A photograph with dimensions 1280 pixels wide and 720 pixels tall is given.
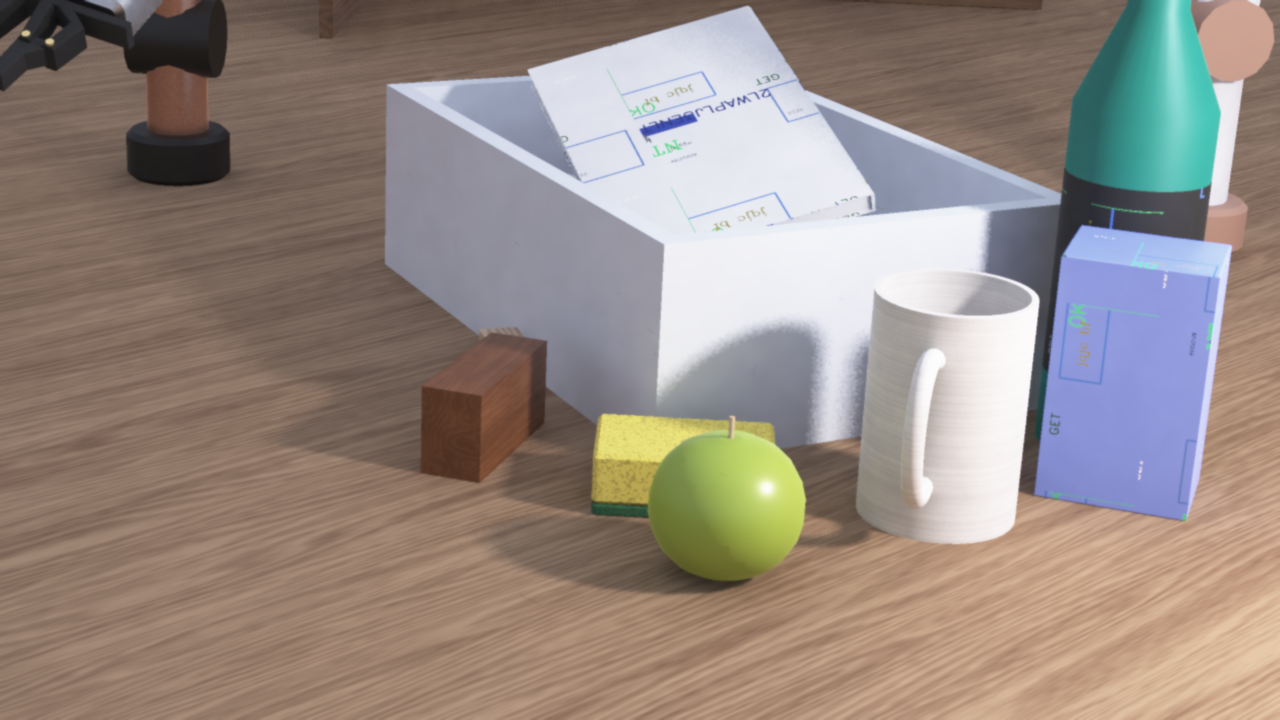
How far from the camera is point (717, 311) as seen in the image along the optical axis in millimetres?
1122

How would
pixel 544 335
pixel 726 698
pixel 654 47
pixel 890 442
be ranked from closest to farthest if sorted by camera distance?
1. pixel 726 698
2. pixel 890 442
3. pixel 544 335
4. pixel 654 47

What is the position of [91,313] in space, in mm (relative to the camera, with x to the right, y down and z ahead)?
(-330, -28, 1327)

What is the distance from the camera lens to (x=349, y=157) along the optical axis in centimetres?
171.1

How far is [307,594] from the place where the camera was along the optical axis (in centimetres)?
97.5

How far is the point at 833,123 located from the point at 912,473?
438mm

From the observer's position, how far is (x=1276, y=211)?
168.6 cm

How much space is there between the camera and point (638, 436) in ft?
3.57

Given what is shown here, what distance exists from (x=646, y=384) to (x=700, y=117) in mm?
236

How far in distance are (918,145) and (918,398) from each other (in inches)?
13.78

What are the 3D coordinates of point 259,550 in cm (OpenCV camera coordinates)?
(-17.6, 8.8, 101.7)

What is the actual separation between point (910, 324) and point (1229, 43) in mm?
584

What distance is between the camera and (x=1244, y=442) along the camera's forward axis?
1.21m

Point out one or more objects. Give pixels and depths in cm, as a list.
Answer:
- mug (945, 404): 103.7 cm
- book (700, 130): 129.4 cm

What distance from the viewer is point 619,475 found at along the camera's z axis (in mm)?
1065

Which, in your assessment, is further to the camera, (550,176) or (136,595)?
(550,176)

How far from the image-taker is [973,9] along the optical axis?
2.47 metres

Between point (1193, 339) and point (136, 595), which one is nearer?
point (136, 595)
